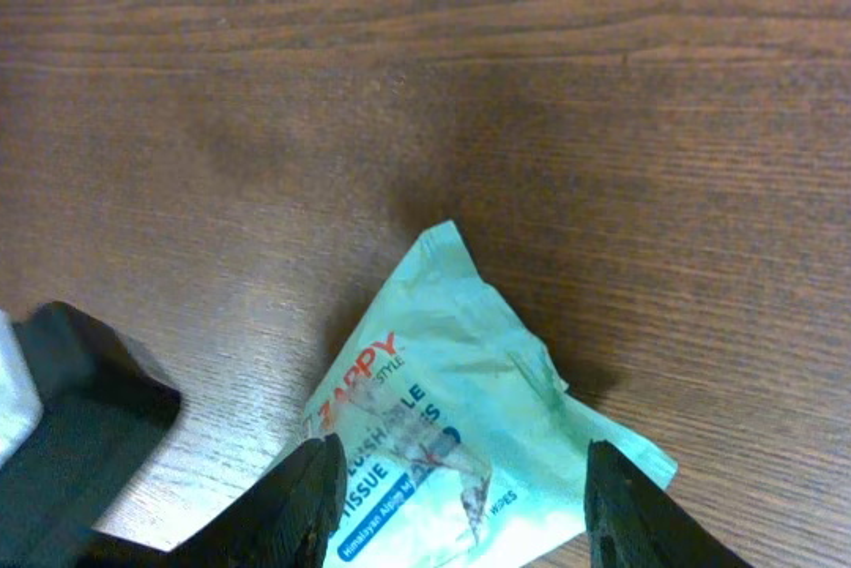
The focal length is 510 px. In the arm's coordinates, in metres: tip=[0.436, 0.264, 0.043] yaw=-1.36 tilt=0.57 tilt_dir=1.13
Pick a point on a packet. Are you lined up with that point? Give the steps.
Packet: pixel (446, 407)
Spot straight below the gripper: (504, 423)
Offset right in the image ≈ -0.013 m
Offset up in the image ≈ 0.003 m
Image right, in the arm's axes = (cos(yaw), sin(yaw)) = (cos(-1.36), sin(-1.36)) = (0.209, -0.978)
Image up, in the arm's axes = (-sin(yaw), cos(yaw)) = (0.978, 0.209)
Move = offset right × image right + offset up × image up = -0.013 × (0.209, -0.978) + 0.003 × (0.978, 0.209) = (0.000, 0.013) m
Goal = tip + move = (0.436, 0.264) + (0.000, 0.013) = (0.436, 0.277) m
Length of the move = √(0.000² + 0.013²) = 0.013 m
Lined up (within 0.02 m)? 0.013 < 0.02, so yes
